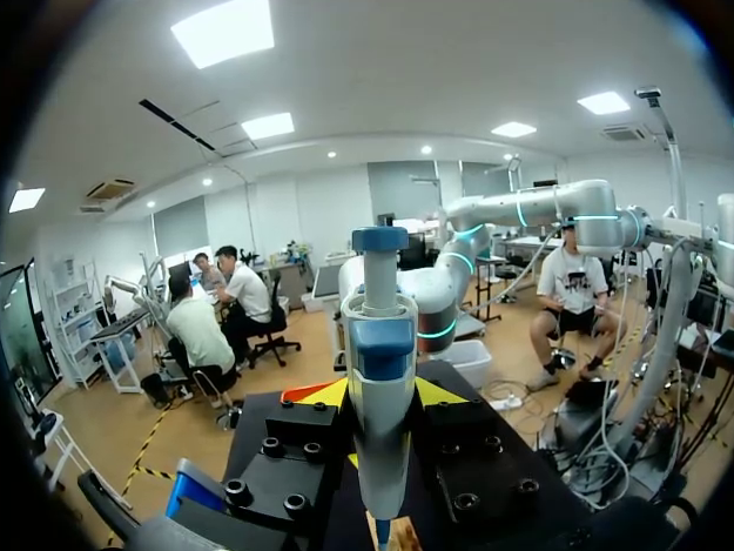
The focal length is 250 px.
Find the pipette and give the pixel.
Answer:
[379, 369]

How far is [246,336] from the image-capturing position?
2206 mm

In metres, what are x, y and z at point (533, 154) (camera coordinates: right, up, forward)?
(3.614, 2.738, 4.116)

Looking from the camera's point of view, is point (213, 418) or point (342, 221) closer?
point (213, 418)

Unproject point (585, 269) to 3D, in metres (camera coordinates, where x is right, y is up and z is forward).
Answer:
(1.429, 0.060, 1.172)

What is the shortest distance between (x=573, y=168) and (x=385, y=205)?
4824 millimetres

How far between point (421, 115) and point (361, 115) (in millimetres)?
837

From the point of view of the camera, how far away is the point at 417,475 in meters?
0.376

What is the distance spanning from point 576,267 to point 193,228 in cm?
635.2

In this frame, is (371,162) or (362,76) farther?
(371,162)

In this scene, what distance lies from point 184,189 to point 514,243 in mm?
5676

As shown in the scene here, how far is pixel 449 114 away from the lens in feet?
9.243

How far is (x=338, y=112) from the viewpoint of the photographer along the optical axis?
101.62 inches

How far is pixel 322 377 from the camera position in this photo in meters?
2.016

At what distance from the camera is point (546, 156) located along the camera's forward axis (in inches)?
163.66

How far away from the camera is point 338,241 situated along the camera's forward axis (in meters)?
5.323

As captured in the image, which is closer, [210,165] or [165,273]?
[165,273]

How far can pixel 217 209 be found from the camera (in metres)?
4.634
